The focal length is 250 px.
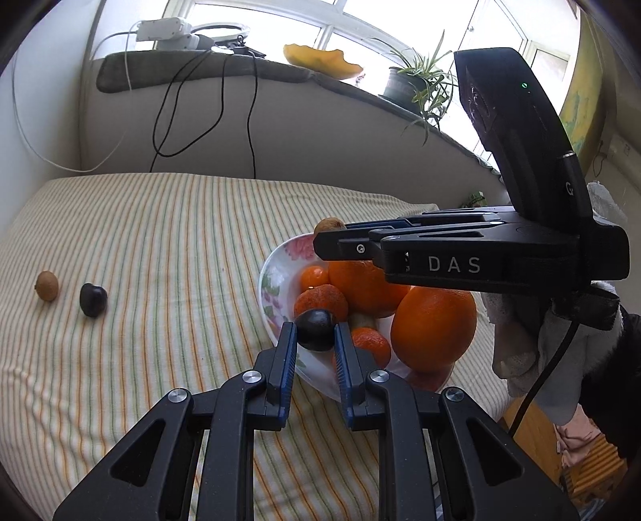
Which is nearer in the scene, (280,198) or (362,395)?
(362,395)

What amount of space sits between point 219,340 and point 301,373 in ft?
0.22

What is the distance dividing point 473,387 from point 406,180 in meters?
0.58

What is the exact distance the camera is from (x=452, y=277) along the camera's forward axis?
76 mm

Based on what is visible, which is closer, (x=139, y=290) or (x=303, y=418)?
(x=303, y=418)

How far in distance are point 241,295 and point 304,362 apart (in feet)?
0.28

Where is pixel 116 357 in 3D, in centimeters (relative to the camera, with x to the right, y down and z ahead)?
(-13.4, 6.1, 11.7)

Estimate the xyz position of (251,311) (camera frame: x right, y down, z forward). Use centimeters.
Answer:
(-5.0, 3.5, 18.7)

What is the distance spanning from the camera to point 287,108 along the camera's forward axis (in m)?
0.40

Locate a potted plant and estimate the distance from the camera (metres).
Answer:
(413,86), 0.425 metres

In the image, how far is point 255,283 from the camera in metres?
0.21

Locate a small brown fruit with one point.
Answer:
(47, 285)

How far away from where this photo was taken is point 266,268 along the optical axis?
0.18m

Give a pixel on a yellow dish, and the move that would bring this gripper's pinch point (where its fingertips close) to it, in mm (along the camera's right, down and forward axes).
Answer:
(321, 62), offset (12, -435, 229)

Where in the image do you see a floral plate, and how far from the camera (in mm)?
[277, 281], 185 mm

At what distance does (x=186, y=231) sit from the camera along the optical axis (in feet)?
0.74

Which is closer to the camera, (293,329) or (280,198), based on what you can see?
(293,329)

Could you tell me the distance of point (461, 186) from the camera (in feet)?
2.35

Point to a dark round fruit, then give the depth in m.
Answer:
(315, 330), 0.123 m

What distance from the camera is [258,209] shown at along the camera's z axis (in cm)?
29.1

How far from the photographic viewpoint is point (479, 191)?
75.4 centimetres

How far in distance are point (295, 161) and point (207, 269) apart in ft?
1.22
